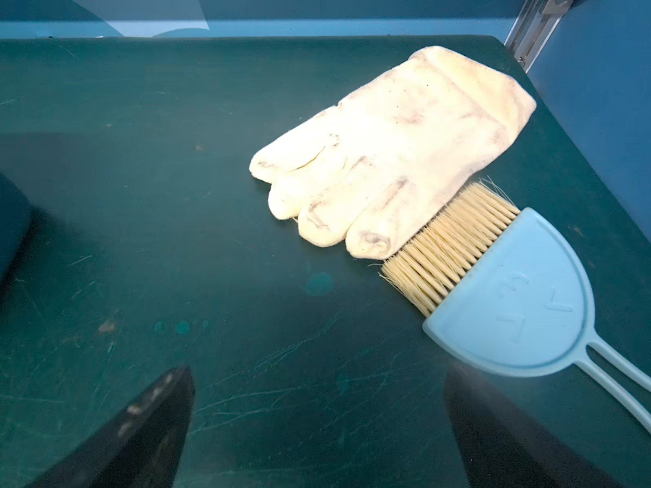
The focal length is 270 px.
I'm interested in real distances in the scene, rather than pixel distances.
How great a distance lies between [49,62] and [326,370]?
0.456m

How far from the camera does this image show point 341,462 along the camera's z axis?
14.0 cm

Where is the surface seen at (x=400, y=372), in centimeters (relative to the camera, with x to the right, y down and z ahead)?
(4.3, 6.8, 16.2)

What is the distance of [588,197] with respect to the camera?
9.47 inches

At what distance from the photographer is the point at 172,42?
34.0cm

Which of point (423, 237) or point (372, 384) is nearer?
point (372, 384)

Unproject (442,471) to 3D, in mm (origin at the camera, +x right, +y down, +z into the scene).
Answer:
(57, 104, 141)

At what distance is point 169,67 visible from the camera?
0.310 m

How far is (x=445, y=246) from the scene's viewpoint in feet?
0.642

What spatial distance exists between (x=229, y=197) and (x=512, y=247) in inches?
8.42

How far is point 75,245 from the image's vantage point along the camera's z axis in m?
0.187

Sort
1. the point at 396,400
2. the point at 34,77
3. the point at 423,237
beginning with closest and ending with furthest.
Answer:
the point at 396,400 < the point at 423,237 < the point at 34,77

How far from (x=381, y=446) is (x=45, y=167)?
0.324 meters

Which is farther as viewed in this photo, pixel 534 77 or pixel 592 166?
pixel 534 77

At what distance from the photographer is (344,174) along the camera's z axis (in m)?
0.222

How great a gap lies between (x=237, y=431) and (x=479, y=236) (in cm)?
19.3

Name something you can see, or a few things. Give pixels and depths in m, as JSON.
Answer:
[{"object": "pale blue brush", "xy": [514, 312], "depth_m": 0.178}, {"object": "soiled cream glove", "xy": [387, 143], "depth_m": 0.242}]

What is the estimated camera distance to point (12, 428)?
135mm
